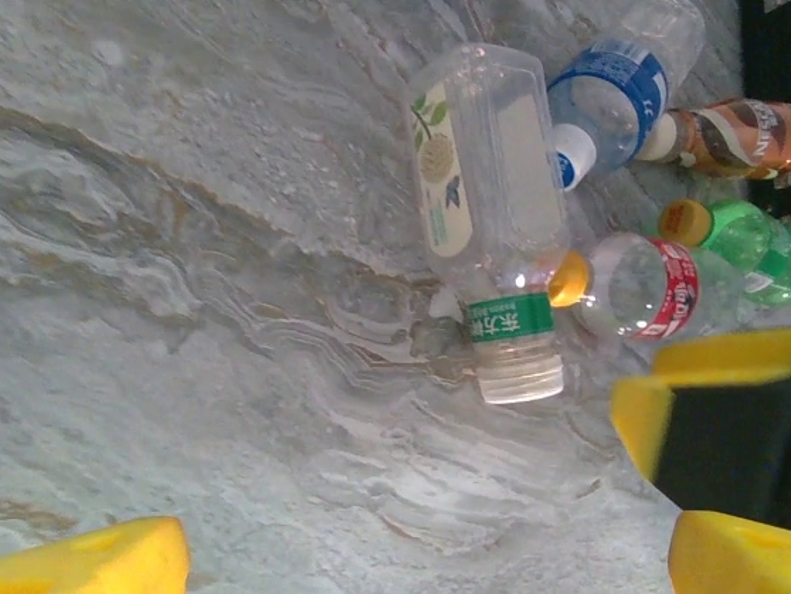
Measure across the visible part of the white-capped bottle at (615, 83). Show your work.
True span ≈ 5.6 cm
Edges: (582, 52), (656, 121)
Span in pixels = √((656 − 582)² + (121 − 52)²) = 101 px
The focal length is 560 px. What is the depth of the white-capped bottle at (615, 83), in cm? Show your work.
Depth = focal length × true span / span in pixels = 560 × 5.6 / 101 = 31.0 cm
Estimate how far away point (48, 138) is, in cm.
19.6
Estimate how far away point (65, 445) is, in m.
0.19
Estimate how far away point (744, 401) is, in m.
0.17
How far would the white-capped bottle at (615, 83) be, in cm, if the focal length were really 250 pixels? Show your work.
Depth = focal length × true span / span in pixels = 250 × 5.6 / 101 = 13.9 cm
